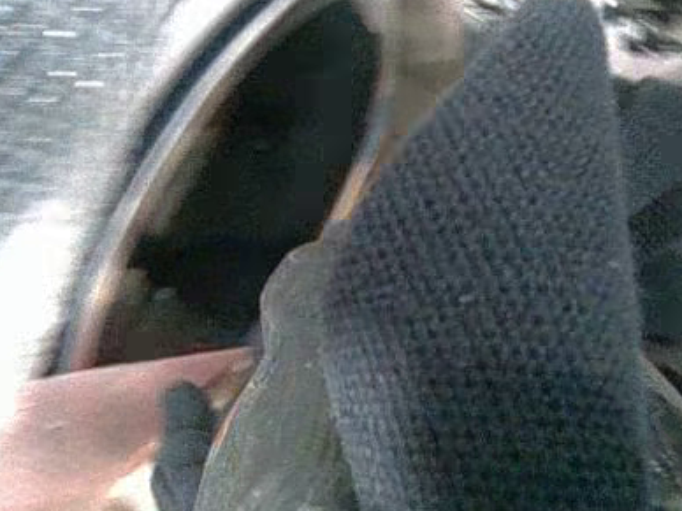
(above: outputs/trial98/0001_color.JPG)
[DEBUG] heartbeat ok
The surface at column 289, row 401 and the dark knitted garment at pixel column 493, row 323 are 0.02 meters apart.
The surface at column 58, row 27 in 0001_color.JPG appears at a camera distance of 0.18 meters.
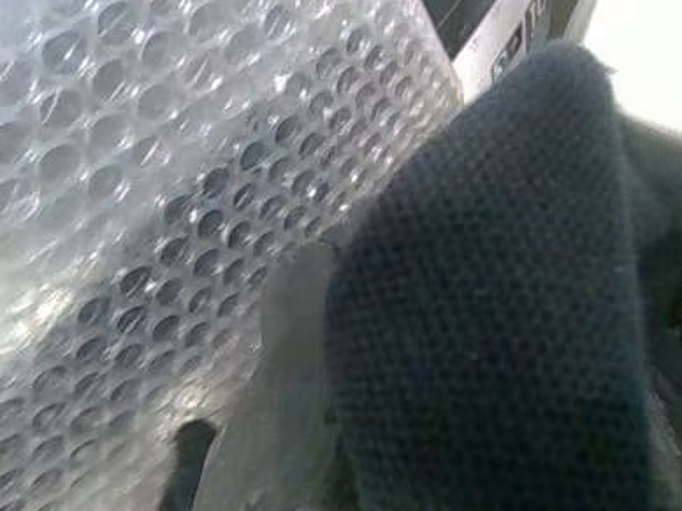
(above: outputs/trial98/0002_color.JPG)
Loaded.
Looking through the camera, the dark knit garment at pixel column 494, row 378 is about 0.06 meters away.
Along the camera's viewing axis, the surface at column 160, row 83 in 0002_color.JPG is 0.12 meters out.
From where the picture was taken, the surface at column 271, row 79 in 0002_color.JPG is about 0.15 meters away.
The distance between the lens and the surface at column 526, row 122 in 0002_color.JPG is 0.06 meters.
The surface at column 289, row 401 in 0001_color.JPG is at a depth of 0.07 meters.
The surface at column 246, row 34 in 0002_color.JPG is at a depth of 0.13 meters.
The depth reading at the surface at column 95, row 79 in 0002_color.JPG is 0.11 meters.
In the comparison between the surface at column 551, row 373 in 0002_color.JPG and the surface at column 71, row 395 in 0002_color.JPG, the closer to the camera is the surface at column 551, row 373 in 0002_color.JPG.
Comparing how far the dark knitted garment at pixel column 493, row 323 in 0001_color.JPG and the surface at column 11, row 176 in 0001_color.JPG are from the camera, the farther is the surface at column 11, row 176 in 0001_color.JPG.
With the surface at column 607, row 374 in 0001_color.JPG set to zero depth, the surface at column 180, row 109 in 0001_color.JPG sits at 0.35 meters.
